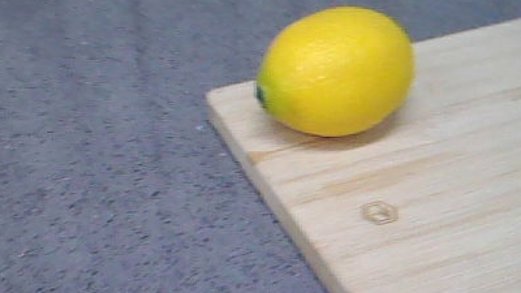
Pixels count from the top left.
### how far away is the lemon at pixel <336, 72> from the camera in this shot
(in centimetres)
31.1 centimetres

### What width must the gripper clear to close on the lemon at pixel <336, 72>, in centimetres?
7.8 centimetres

